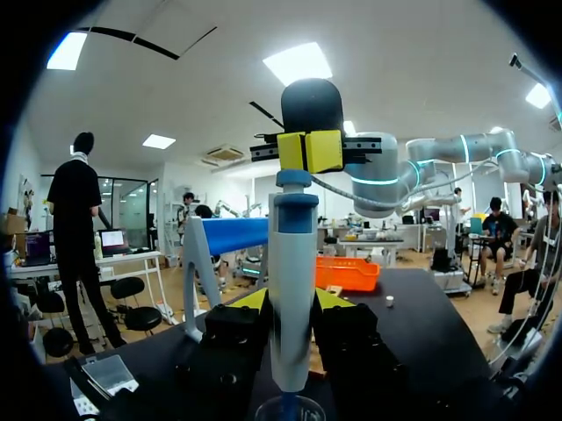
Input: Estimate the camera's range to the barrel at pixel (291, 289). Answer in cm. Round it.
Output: 9 cm
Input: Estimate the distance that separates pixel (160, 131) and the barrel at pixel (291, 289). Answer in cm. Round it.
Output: 369 cm
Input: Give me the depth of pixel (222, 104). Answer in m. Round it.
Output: 2.16 m
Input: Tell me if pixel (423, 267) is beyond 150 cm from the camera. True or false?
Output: true
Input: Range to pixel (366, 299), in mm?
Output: 519 mm
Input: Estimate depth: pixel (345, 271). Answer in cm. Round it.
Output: 61 cm
